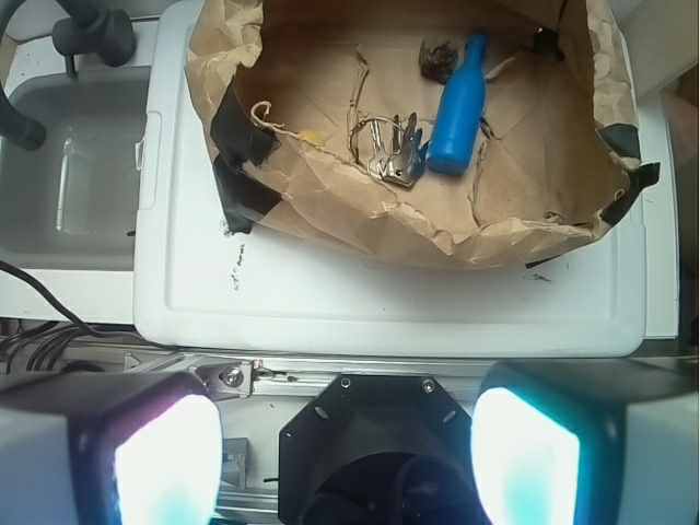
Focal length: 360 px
Between the spot at pixel <92, 126> and the spot at pixel <280, 341>, the object deeper in the scene is the spot at pixel <92, 126>.
Of the spot at pixel <521, 164> and the spot at pixel <263, 163>, the lower depth value goes to the spot at pixel <263, 163>.
The depth of the spot at pixel <634, 212> is 0.28 m.
The spot at pixel <645, 36> has a depth from the camera of 0.25 m.
The z-distance from the camera to the spot at pixel <396, 282> is 0.28 m.
The 3D distance between the spot at pixel <521, 164> and the spot at pixel <263, 163> comes to 0.22 m.
